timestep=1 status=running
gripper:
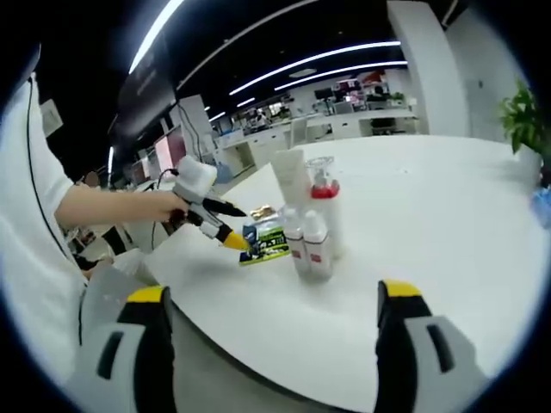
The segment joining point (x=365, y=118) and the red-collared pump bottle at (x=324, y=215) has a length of 232 cm.
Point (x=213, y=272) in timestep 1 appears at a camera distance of 35 cm.
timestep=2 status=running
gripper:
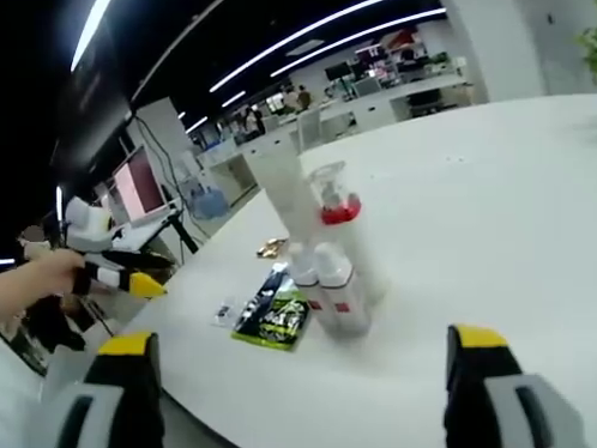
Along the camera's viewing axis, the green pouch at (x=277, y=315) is 33 cm out.
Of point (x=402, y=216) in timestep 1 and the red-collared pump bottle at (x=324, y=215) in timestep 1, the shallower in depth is the red-collared pump bottle at (x=324, y=215) in timestep 1.
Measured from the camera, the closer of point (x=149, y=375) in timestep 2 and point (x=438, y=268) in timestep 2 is point (x=149, y=375) in timestep 2.
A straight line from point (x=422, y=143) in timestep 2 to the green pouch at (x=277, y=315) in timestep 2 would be 64 cm long.
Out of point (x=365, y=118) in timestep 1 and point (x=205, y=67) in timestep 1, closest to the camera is point (x=365, y=118) in timestep 1.
